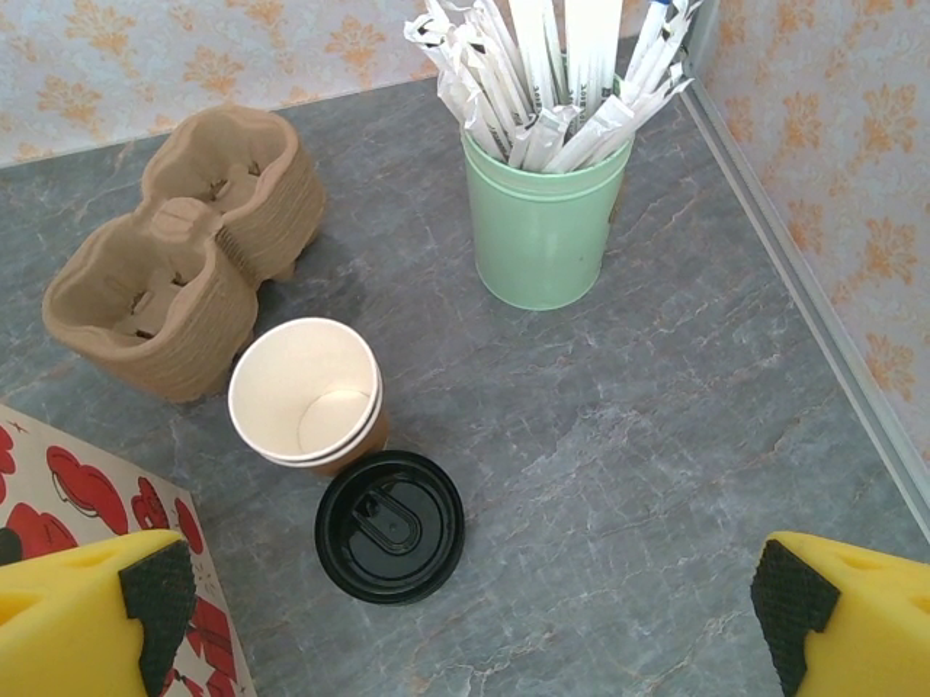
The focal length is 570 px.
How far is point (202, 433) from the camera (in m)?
0.432
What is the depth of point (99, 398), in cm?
45.0
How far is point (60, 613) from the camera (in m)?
0.065
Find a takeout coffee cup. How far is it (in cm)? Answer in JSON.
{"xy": [305, 400], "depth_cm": 40.6}
